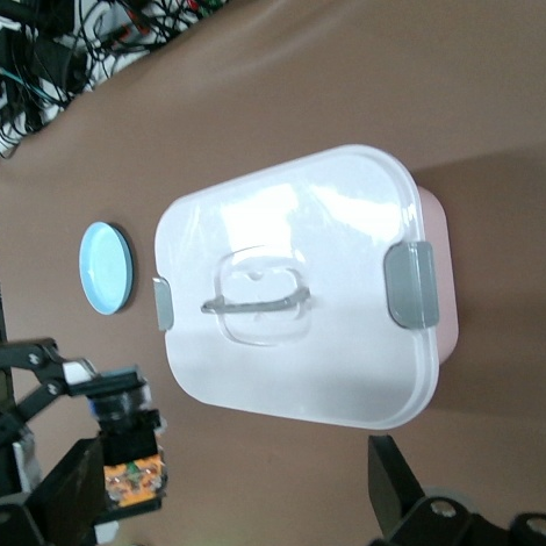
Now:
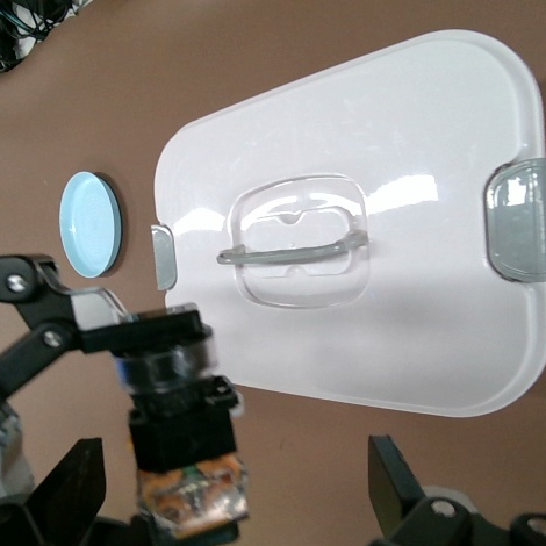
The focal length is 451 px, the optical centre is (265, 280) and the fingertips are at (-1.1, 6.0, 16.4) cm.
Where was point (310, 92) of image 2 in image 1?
[266, 183]
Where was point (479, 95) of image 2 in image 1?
[376, 194]
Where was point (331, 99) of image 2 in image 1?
[281, 189]
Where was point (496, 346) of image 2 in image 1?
[398, 376]
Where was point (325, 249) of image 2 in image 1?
[277, 303]
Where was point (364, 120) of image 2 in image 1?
[303, 206]
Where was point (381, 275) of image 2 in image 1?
[320, 322]
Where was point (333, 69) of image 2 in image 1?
[281, 166]
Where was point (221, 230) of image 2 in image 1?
[206, 284]
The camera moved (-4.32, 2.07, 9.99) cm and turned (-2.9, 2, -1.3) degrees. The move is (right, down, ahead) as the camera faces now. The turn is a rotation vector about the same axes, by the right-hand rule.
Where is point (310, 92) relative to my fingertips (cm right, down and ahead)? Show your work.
In image 1: (266, 183)
Lens distortion: small
Without the rotation = (266, 183) rotated by (2.9, -2, 1.3) degrees = (253, 159)
Disparity in y = 159 - 92 = 67 px
Pixels from centre = 159 - 280 = -121 px
Depth = (focal length · move down - pixels from centre · move ahead) / disparity = (451 · 2.07 - (-121) · 9.99) / 67 = (933.57 - (-1208.79)) / 67 = 2142.36 / 67 = 32.0 cm
Right of the camera = (x - centre x) · depth / focal length = (310 - 265) · 32.0 / 451 = 3.2 cm
Down from the camera = (y - centre y) · depth / focal length = (92 - 280) · 32.0 / 451 = -13.3 cm
Offset = (right, down, depth) - fingertips = (3.2, -13.3, 32.0) - (-1.1, 6.0, 16.4) = (4.3, -19.3, 15.6) cm
Between the fingers? no
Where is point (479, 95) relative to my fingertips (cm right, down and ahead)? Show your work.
In image 1: (376, 194)
Lens distortion: small
Without the rotation = (376, 194) rotated by (2.9, -2, 1.3) degrees = (363, 173)
Disparity in x = 363 - 479 = -116 px
Pixels from centre = 363 - 265 = 98 px
Depth = (focal length · move right - pixels from centre · move ahead) / disparity = (451 · (-4.32) - 98 · 9.99) / (-116) = (-1948.32 - 979.02) / (-116) = -2927.34 / (-116) = 25.2 cm
Right of the camera ≈ 12.1 cm
Down from the camera ≈ -10.5 cm
Offset = (right, down, depth) - fingertips = (12.1, -10.5, 25.2) - (-1.1, 6.0, 16.4) = (13.2, -16.5, 8.8) cm
Between the fingers? no
